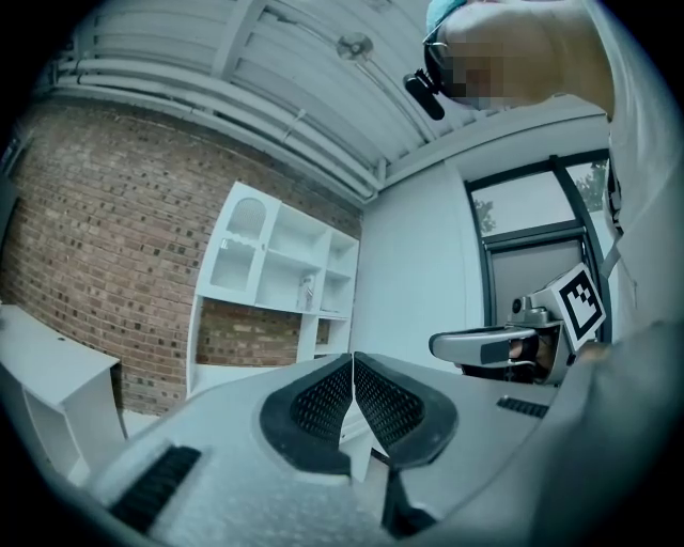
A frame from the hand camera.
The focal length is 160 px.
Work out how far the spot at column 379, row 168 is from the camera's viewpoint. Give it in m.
1.530 m.
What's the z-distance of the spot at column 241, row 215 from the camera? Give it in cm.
77.0 cm.
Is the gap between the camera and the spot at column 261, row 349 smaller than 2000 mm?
Yes.
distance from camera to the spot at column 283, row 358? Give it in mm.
1113 mm.
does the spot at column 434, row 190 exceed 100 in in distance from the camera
No.
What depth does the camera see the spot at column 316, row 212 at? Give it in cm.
148.1 cm.
